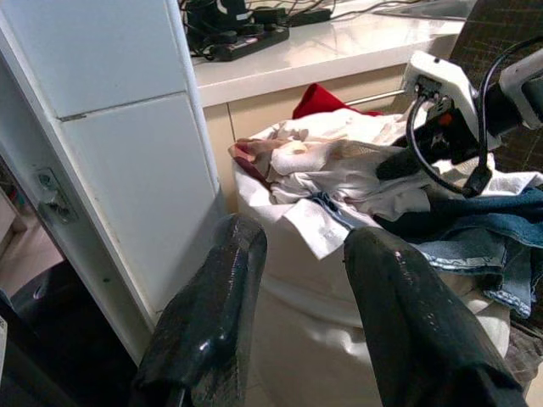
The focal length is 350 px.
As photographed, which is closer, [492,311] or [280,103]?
[492,311]

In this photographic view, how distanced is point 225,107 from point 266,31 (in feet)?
1.096

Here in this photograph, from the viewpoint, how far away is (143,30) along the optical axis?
0.303 metres

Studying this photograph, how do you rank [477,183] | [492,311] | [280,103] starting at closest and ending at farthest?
[477,183], [492,311], [280,103]

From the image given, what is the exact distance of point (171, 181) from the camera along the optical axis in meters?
0.391

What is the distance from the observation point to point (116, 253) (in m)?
0.403

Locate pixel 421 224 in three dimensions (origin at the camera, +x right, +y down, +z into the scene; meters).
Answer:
(0.147, 0.021, 0.343)

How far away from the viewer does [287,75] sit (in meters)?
0.622

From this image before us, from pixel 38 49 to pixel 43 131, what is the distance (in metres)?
0.068

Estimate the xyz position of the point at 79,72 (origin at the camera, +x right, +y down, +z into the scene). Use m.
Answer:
(-0.172, -0.115, 0.301)

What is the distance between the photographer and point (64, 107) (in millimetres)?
311

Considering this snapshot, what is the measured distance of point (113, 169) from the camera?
0.358 metres

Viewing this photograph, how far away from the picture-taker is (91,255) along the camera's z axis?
1.280ft

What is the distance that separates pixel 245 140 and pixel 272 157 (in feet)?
0.176

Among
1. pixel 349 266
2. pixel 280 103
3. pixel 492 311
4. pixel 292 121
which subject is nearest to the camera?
pixel 349 266

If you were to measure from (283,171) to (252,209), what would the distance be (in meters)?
0.061

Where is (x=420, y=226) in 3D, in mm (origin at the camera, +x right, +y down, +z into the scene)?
(146, 24, 344)

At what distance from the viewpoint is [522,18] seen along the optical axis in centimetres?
52.0

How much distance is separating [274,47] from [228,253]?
80.1cm

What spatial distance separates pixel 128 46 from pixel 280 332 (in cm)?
31.9

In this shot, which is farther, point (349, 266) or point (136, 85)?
point (136, 85)

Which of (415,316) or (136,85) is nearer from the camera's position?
(415,316)

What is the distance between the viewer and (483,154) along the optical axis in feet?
0.954
